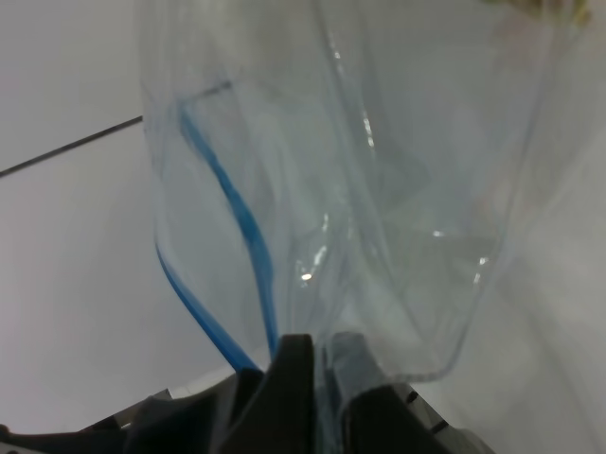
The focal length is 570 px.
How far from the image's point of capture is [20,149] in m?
0.500

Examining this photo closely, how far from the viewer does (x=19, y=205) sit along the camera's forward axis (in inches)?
20.39

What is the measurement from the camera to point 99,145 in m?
0.513

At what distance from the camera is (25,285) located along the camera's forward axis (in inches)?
21.54

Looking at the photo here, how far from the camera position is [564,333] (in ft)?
1.027

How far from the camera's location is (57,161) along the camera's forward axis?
50.8 centimetres

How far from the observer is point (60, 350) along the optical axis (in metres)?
0.586
